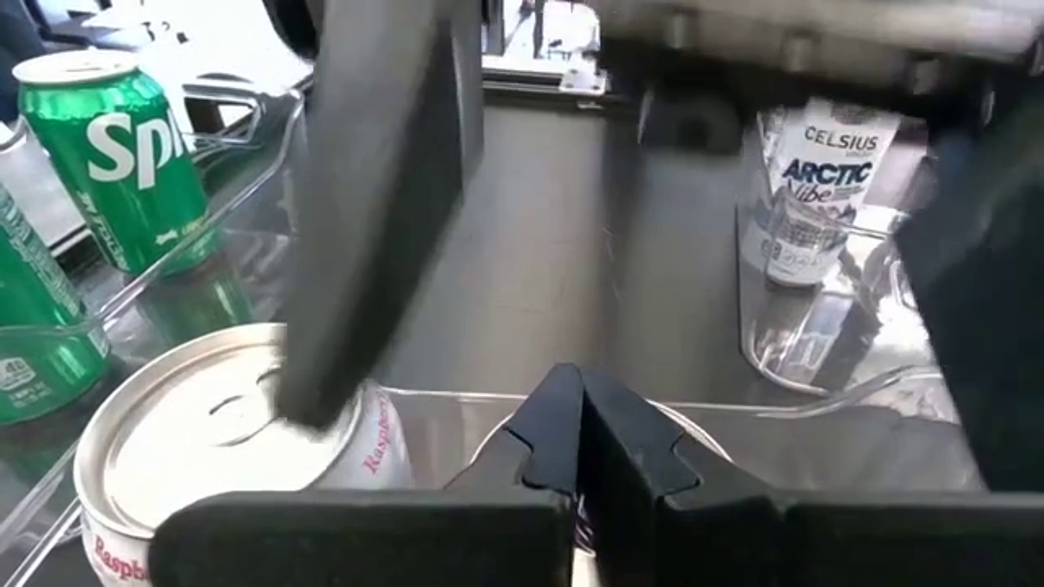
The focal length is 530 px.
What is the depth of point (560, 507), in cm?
3.6
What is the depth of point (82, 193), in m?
0.291
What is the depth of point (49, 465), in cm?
23.8
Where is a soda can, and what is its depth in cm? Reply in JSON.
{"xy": [204, 385], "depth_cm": 12.8}
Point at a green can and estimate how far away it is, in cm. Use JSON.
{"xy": [95, 106], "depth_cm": 26.7}
